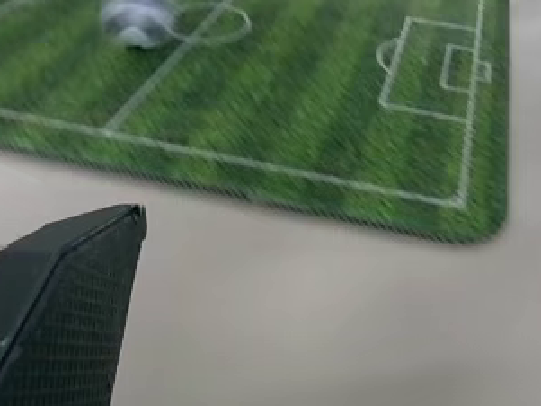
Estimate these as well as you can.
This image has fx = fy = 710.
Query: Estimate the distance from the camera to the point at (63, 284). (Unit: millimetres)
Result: About 76 mm
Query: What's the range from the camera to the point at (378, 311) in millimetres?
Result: About 161 mm
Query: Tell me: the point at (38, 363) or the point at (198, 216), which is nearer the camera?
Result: The point at (38, 363)
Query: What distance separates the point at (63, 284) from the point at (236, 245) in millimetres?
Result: About 103 mm
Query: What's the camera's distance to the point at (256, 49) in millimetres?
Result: About 262 mm
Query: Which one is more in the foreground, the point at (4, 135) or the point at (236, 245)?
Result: The point at (236, 245)
